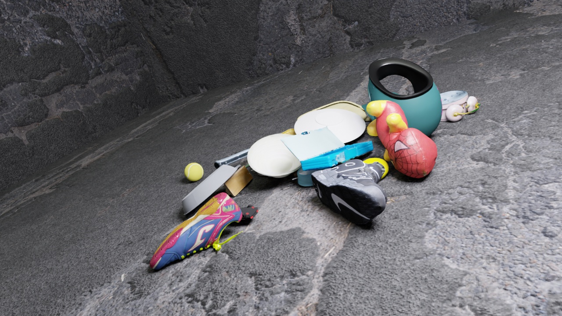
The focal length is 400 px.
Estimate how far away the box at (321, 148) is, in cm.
110.3
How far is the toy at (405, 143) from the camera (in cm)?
95.6
